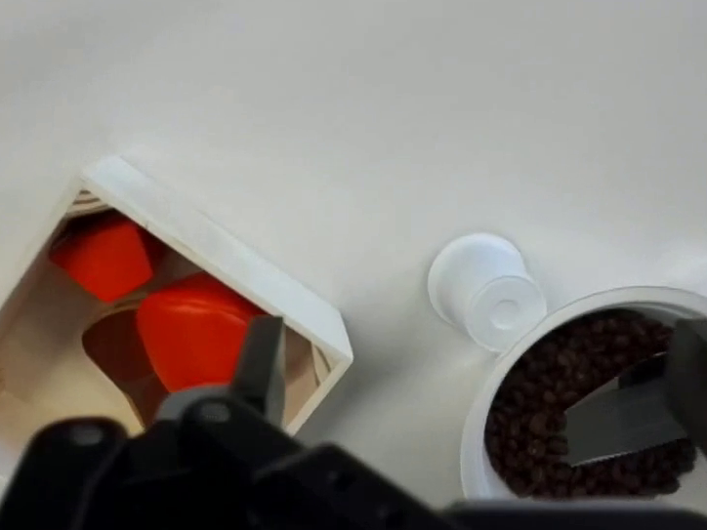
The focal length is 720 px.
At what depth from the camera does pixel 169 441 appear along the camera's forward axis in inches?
4.49

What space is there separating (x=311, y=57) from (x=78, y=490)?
0.261 metres

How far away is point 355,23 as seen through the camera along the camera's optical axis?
1.057ft

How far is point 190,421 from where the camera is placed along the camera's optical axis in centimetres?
11.2

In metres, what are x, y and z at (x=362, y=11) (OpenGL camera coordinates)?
(0.004, 0.114, -0.321)

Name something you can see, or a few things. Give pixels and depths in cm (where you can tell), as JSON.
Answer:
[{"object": "small white cup", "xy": [484, 289], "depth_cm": 31.4}, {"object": "wooden box", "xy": [230, 250]}]

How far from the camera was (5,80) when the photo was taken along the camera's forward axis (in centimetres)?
31.3

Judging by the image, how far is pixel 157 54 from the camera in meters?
0.316

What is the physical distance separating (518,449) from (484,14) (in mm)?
212

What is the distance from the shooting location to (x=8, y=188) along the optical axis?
0.325 m

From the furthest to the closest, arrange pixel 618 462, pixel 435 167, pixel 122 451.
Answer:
pixel 618 462 > pixel 435 167 > pixel 122 451

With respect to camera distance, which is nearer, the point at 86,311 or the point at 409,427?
the point at 86,311

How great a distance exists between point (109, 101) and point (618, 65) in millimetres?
236

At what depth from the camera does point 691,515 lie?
9.6 centimetres

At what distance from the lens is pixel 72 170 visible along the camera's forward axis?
0.326 metres

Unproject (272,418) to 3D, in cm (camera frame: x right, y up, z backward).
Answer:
(-1.5, -2.9, -13.4)

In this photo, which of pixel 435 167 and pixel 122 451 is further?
pixel 435 167

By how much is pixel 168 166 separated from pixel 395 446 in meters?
0.186
